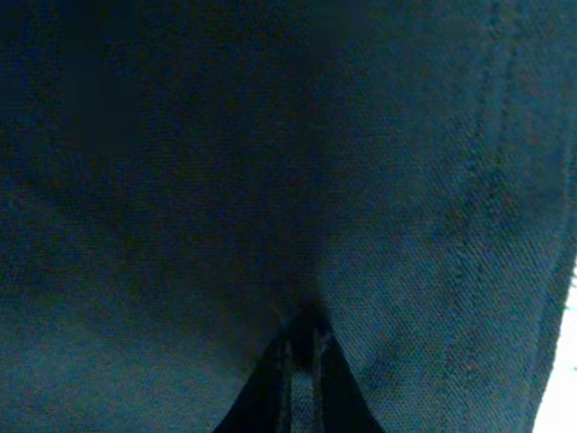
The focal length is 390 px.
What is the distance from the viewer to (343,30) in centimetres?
7.2

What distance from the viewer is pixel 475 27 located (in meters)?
0.071

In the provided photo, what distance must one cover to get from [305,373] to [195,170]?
4.7 centimetres

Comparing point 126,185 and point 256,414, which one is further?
point 126,185

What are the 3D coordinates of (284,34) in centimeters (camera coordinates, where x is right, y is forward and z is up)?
(-0.1, 7.3, 3.4)

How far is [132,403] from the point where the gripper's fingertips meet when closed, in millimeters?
45

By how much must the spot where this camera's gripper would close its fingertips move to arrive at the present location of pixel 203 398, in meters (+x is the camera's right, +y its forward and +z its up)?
(-0.022, 0.006, -0.013)

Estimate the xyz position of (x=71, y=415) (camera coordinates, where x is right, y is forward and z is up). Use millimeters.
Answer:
(-61, 108, -56)

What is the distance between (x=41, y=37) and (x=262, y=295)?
70 millimetres

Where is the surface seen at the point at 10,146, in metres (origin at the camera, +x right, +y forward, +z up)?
(-0.061, 0.084, 0.015)

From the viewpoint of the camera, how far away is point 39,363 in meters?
0.103

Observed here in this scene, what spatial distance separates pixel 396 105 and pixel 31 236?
87 millimetres

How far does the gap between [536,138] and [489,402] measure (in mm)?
63

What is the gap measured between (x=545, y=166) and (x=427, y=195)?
0.93 inches

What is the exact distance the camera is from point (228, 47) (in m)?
0.075

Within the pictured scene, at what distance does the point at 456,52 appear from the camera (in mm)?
72

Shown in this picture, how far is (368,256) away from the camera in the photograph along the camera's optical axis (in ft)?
0.281

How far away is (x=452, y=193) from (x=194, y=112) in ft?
0.183

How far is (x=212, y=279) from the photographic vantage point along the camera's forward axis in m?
0.091

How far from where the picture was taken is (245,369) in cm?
9.7

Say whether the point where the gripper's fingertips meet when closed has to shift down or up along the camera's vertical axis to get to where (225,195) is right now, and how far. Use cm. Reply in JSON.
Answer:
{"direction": "up", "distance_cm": 3.9}

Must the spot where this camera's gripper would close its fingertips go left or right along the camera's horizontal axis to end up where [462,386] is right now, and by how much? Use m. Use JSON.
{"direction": "right", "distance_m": 0.042}

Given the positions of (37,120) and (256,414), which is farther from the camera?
(37,120)

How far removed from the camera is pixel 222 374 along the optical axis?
0.322ft
